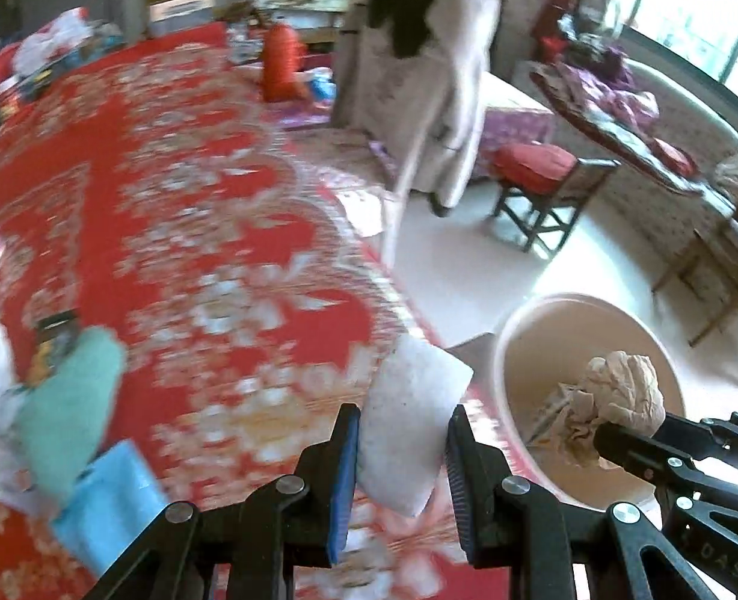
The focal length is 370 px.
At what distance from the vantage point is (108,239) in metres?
0.305

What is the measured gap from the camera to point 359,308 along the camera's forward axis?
10.95 inches

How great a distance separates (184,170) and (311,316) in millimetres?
263

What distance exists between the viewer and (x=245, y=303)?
0.272m

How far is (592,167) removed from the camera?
3.619ft

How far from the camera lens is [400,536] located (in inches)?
7.13

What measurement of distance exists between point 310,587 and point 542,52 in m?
3.118

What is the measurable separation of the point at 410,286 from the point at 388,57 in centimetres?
76.1

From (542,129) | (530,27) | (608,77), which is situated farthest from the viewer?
(530,27)

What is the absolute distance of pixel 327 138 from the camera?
977mm

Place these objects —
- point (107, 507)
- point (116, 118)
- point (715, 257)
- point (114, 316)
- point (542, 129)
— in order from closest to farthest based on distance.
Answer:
point (107, 507) → point (114, 316) → point (116, 118) → point (715, 257) → point (542, 129)

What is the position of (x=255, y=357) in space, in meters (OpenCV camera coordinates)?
(-0.079, 0.039, 0.245)

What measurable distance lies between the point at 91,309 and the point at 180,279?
0.295ft

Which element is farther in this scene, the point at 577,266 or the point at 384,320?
the point at 577,266

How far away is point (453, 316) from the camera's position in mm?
1226

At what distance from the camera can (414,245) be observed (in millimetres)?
1403

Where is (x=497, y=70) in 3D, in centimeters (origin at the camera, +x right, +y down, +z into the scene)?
(106.7, -203.9, 266.2)

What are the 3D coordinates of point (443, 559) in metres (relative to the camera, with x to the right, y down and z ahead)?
(0.040, 0.149, 0.173)

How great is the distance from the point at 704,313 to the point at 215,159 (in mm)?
2247

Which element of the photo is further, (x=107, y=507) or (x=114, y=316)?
(x=114, y=316)

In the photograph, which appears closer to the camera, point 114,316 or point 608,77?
point 114,316

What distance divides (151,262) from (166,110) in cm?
37.4

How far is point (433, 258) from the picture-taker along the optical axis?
4.514ft
